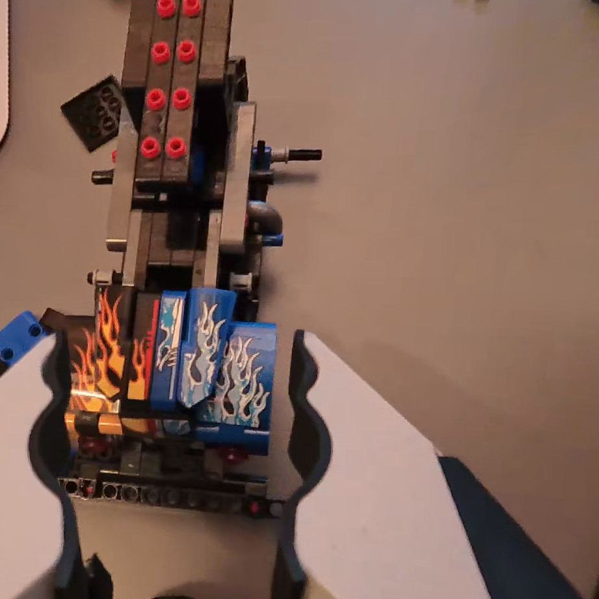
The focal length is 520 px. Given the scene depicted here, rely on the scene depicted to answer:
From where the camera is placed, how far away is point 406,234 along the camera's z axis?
0.823ft

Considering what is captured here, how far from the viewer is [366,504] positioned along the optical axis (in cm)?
8.1

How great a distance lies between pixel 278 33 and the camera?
29.4 centimetres

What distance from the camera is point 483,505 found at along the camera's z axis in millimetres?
85

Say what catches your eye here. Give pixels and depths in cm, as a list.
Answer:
- grey table (503, 240): 25.1 cm
- lego truck (179, 253): 17.7 cm

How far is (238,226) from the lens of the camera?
0.591 ft

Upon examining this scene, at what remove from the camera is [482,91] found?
0.281 metres

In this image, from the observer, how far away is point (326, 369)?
0.387 feet

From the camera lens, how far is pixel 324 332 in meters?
0.230

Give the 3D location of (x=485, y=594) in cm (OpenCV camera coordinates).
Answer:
(2.3, 3.9, 6.9)

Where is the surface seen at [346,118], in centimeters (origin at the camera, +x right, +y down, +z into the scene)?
(1.7, -7.9, 27.4)
